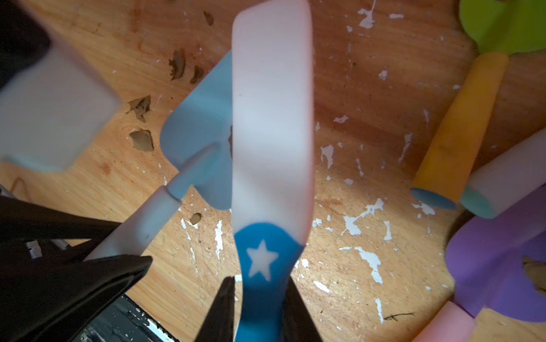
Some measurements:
The depth of the spot at (337,130) minus the depth of the brush at (271,112) comes out to 11.8 centimetres.
The distance from the camera to the purple trowel at (501,255) is 16.6 centimetres.
The camera's distance to the spot at (337,105) comes out to 18.8 centimetres.
As far as I can tell, the spot at (489,137) is 16.7 centimetres from the camera.
Checking the spot at (383,19) against the spot at (193,57), the farther from the camera turns out to be the spot at (193,57).
The camera is separated from the spot at (130,161) by 24.1 centimetres.
The distance between the lens and the spot at (176,214) is 22.9 centimetres.
Straight-line distance, the purple trowel at (501,255) to the brush at (271,112): 20.2 centimetres.
